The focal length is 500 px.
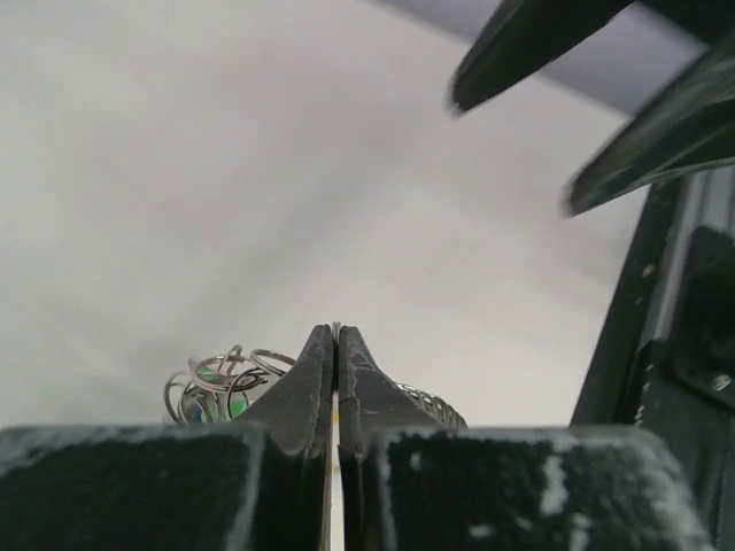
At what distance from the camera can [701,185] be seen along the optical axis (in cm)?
54.8

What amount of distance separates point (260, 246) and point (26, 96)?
27.6 centimetres

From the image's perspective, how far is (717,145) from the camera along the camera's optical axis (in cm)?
13.7

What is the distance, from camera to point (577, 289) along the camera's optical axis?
1.404 feet

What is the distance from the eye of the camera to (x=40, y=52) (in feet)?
1.582

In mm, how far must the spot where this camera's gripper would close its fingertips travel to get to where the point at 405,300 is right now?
239

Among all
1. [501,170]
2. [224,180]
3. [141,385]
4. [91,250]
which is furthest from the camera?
[501,170]

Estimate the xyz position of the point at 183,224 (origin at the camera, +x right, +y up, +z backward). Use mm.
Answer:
(-147, 41, -388)

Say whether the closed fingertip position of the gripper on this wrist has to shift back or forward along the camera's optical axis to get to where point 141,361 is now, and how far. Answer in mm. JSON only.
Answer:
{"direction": "forward", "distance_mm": 165}

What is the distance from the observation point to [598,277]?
17.39 inches

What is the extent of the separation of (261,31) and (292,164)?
233mm

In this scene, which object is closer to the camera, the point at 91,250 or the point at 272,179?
the point at 91,250

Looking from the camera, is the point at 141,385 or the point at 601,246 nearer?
the point at 141,385

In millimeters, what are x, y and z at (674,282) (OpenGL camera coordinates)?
(269, -7, -444)

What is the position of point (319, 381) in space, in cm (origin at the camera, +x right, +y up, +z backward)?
(-1.0, -2.1, -9.9)

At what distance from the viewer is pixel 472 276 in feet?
1.354

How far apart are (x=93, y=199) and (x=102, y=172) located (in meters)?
0.031

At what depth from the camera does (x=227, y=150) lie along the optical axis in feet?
1.468

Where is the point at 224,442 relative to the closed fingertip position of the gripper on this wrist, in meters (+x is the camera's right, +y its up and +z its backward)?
(0.000, 0.007, 0.116)

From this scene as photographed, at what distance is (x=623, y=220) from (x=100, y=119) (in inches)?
19.89

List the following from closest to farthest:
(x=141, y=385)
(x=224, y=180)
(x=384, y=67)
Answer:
(x=141, y=385), (x=224, y=180), (x=384, y=67)

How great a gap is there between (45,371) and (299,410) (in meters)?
0.289

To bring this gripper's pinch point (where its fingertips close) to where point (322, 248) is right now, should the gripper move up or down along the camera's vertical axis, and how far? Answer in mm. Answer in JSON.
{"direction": "up", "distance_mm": 40}

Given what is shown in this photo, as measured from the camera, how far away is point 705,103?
0.363ft

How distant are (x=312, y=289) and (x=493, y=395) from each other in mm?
151

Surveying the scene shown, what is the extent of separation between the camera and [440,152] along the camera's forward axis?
1.657ft

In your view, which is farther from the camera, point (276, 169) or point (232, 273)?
point (276, 169)
